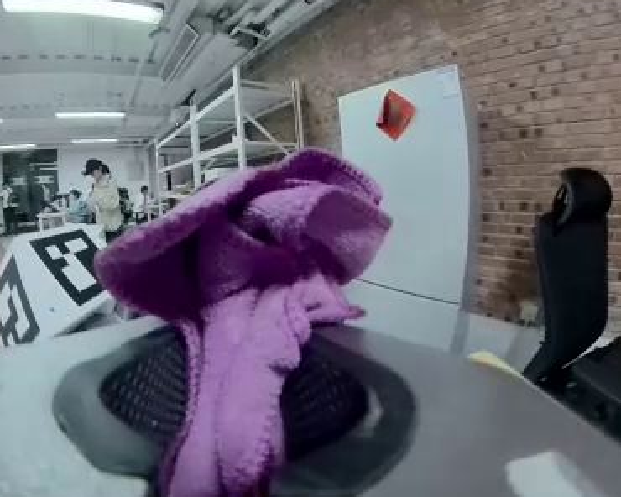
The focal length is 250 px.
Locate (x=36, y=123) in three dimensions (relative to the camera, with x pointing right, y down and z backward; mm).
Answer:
(-4446, -1894, -2246)

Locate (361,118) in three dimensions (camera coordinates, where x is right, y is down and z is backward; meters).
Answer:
(0.229, -0.510, -0.964)

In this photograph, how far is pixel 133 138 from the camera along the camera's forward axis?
3792 millimetres

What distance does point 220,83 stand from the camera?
8.270 ft

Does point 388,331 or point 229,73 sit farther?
point 229,73

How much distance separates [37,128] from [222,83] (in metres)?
3.534

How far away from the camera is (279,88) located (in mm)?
1670

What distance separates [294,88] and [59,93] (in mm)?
3658

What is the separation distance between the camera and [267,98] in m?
1.773

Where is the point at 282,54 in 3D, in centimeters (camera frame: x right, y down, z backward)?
(-15.5, -170.8, -185.8)

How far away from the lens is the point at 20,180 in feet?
7.985

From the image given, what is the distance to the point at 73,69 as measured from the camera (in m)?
1.589

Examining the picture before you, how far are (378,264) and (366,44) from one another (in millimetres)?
1391

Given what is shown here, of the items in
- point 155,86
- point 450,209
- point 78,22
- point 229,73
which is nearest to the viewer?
point 450,209

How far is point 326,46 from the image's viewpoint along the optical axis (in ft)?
5.140

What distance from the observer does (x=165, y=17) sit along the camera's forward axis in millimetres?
1430

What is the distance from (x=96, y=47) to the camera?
1.518m

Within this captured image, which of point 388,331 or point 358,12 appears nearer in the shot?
point 388,331

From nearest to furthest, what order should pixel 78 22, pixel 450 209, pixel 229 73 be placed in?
pixel 450 209, pixel 78 22, pixel 229 73

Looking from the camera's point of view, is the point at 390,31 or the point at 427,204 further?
the point at 390,31

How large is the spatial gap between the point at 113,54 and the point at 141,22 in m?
0.778

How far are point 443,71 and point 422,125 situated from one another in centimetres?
19.5

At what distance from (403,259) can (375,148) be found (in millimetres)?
438
